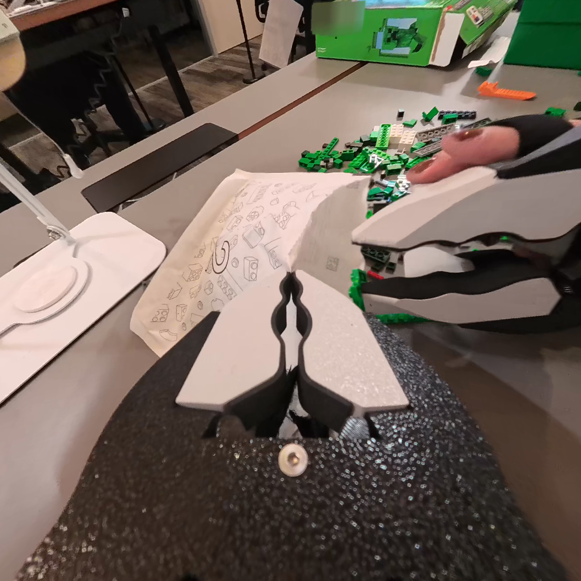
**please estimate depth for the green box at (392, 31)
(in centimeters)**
45.5 cm.

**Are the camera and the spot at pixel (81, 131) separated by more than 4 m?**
No.

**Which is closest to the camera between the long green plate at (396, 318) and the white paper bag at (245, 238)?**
The white paper bag.

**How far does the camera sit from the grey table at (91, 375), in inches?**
8.4 in.

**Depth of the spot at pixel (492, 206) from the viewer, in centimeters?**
9.3 cm.

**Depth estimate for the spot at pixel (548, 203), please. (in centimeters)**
9.1 cm.

